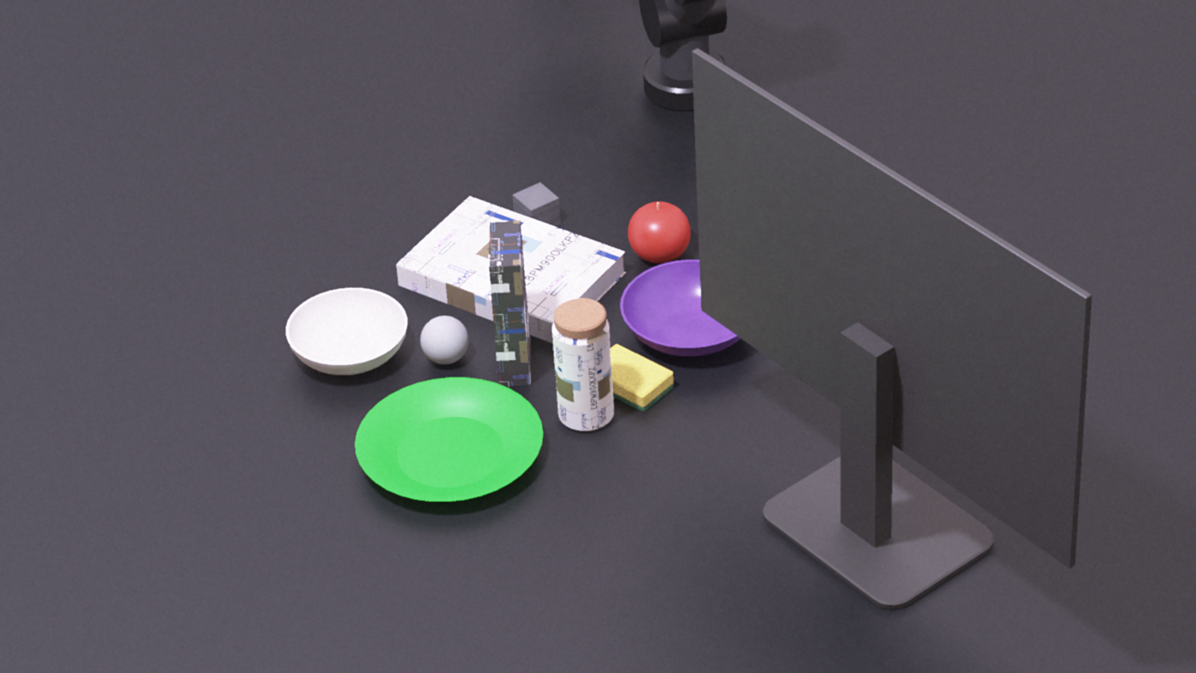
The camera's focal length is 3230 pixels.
1. Give the depth of the cube @ <538, 205> relative to the camera.
about 3.97 m
2. what depth is the spot at <1033, 495> at
about 3.28 m
3. What distance separates the box @ <509, 303> from the camera?
about 3.69 m
4. What distance separates the box @ <509, 303> from the spot at <1033, 495>?
about 0.71 m
5. Which is nearest the camera out of the spot at <476, 123> and the monitor @ <890, 344>?
the monitor @ <890, 344>
6. how far between the monitor @ <890, 344> and the cube @ <538, 205>
about 0.74 m
7. Of the two, the spot at <296, 37> and the spot at <738, 422>, which one is farther back?
the spot at <296, 37>
